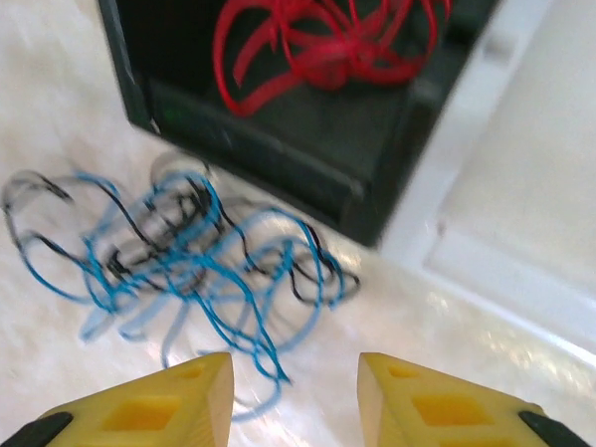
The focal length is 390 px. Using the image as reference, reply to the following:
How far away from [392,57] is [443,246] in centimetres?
9.2

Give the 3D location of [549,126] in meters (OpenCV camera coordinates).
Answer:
(0.102, -0.039, 0.159)

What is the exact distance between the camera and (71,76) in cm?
21.8

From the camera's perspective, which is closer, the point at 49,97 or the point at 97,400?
the point at 97,400

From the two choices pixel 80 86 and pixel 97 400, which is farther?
pixel 80 86

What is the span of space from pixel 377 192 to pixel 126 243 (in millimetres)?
138

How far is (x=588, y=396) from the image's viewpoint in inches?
5.85

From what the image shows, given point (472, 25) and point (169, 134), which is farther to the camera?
point (169, 134)

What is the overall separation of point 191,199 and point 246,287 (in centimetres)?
5.1

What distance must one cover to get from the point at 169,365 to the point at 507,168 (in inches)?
6.92

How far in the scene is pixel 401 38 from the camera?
17.2 cm

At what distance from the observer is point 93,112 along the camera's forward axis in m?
0.212

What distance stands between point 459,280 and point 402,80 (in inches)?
3.66

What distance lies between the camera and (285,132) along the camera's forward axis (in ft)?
0.603

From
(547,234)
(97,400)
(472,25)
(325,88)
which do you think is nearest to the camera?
(97,400)

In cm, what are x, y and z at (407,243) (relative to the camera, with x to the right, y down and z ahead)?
(3.6, 0.7, 12.9)

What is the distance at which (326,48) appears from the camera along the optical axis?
0.135 metres

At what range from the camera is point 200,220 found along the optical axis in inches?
7.39

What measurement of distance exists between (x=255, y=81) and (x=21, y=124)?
0.144 m

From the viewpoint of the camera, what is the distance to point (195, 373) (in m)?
0.079

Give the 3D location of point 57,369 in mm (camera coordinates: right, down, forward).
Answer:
(-126, 76, 201)

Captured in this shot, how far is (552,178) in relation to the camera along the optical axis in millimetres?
157

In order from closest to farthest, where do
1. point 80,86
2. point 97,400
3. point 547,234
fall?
point 97,400 → point 547,234 → point 80,86
